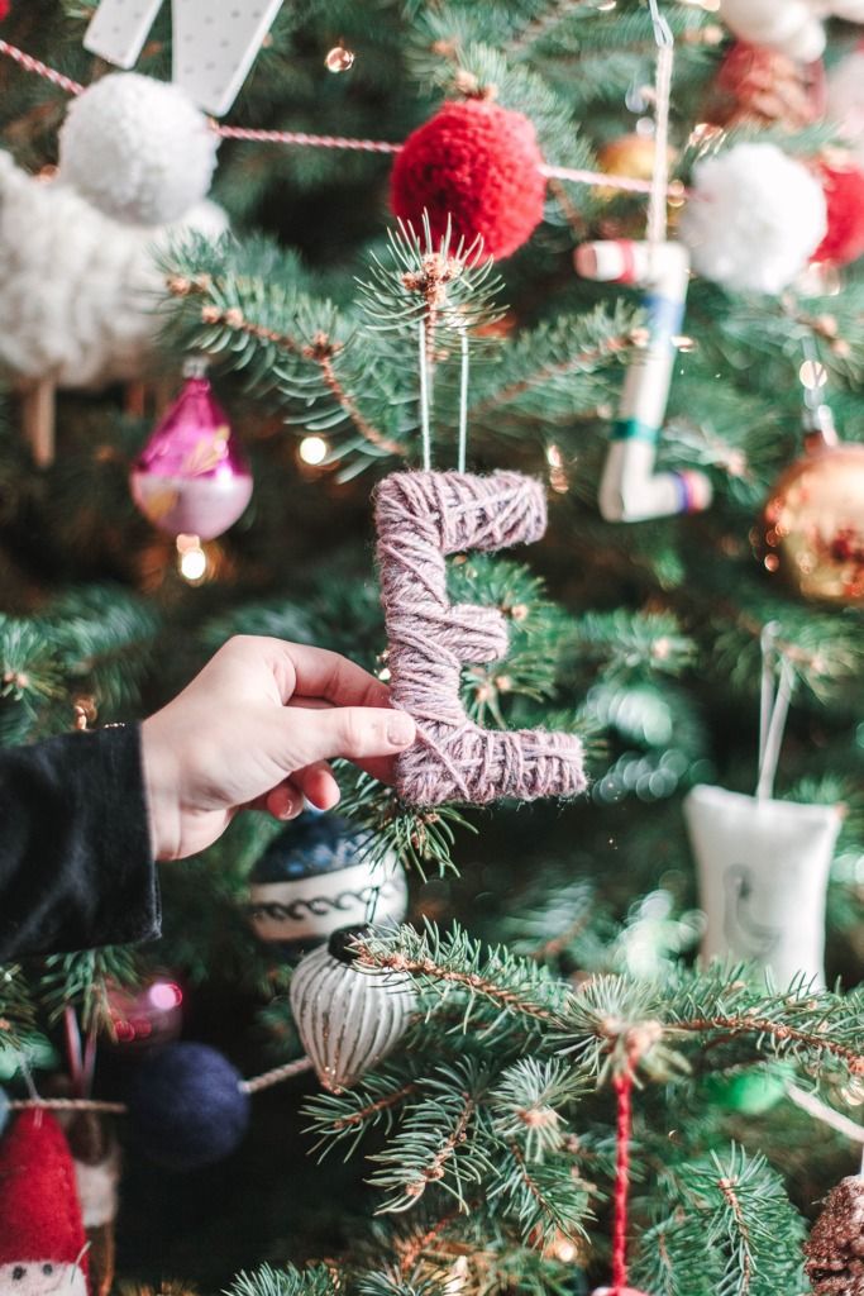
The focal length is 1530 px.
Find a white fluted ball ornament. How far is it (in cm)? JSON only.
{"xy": [347, 1011], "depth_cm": 58.9}
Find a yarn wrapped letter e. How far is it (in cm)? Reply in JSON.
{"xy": [459, 641], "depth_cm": 55.1}
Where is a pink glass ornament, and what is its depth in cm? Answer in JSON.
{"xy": [192, 467], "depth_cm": 66.0}
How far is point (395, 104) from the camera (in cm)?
74.7
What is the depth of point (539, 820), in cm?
84.2
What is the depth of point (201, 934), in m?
0.738
